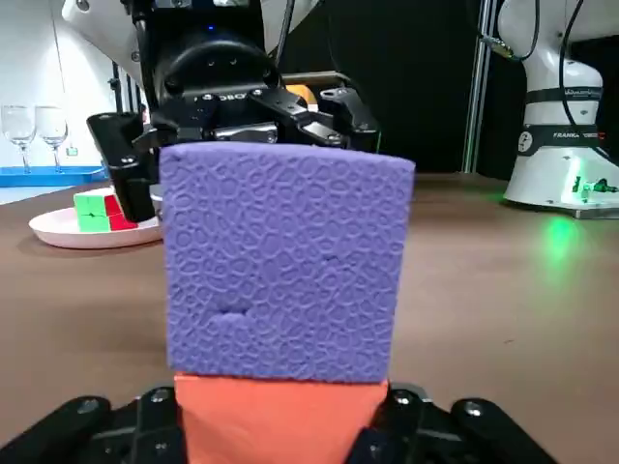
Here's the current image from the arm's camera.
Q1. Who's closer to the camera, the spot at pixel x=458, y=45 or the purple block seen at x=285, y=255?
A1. The purple block seen at x=285, y=255 is in front.

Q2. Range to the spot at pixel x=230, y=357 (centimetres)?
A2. Roughly 9.4 centimetres from the viewpoint.

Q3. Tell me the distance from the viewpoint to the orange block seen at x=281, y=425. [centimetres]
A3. That's 9.9 centimetres.

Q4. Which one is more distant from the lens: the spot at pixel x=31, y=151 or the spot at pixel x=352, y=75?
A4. Farther: the spot at pixel x=352, y=75

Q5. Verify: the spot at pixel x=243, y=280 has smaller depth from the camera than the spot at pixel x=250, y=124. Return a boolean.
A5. True

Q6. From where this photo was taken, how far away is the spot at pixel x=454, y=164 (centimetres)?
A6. Roughly 135.8 centimetres from the viewpoint.

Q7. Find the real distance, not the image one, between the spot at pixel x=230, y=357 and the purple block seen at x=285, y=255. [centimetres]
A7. Best guess: 3.0 centimetres.

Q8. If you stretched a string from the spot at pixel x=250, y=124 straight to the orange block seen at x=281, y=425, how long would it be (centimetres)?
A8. 14.3 centimetres

